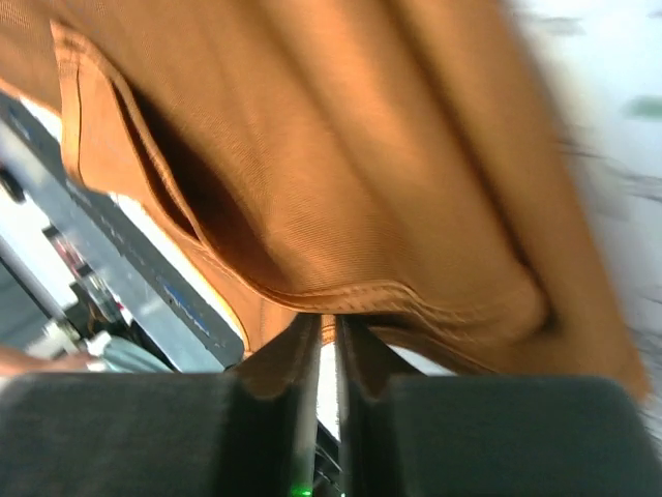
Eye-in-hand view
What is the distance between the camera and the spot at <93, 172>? 19.6 centimetres.
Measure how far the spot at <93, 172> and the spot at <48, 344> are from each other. 103.9 centimetres.
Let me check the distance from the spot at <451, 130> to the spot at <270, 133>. 5.5 centimetres.
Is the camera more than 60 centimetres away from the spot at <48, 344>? Yes.
